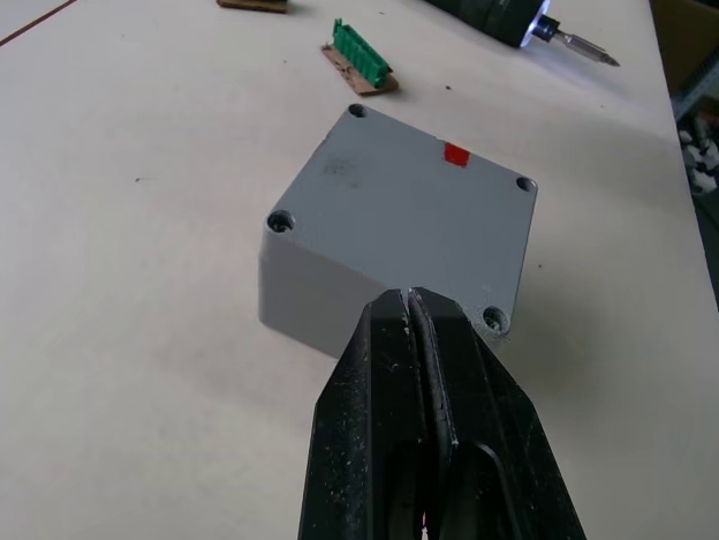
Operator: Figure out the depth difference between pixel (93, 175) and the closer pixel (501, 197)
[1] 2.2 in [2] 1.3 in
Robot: [2] 1.3 in
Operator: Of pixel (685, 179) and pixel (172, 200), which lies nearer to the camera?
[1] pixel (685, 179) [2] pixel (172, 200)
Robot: [2] pixel (172, 200)
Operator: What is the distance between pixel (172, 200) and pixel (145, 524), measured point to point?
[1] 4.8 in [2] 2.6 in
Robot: [1] 4.8 in
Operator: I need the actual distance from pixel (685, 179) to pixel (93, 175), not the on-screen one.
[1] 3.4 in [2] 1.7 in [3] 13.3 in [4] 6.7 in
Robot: [3] 13.3 in
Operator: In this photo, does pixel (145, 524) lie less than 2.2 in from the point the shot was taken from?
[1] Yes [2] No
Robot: [2] No
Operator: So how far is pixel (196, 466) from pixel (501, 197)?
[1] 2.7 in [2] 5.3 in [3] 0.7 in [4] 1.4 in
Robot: [2] 5.3 in
